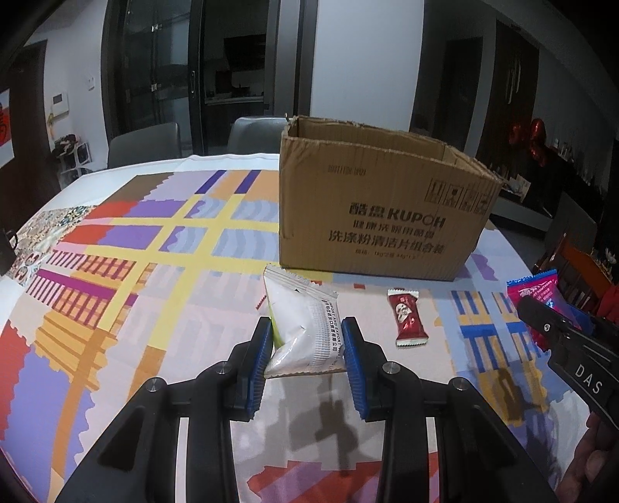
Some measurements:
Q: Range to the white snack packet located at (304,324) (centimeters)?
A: roughly 10 cm
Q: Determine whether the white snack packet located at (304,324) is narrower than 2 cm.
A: no
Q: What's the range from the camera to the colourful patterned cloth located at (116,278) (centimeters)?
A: roughly 24 cm
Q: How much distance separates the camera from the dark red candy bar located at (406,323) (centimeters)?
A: roughly 21 cm
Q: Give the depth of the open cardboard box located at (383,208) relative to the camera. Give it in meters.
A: roughly 0.21 m
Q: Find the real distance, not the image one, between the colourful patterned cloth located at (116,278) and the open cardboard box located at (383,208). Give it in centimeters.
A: roughly 33 cm
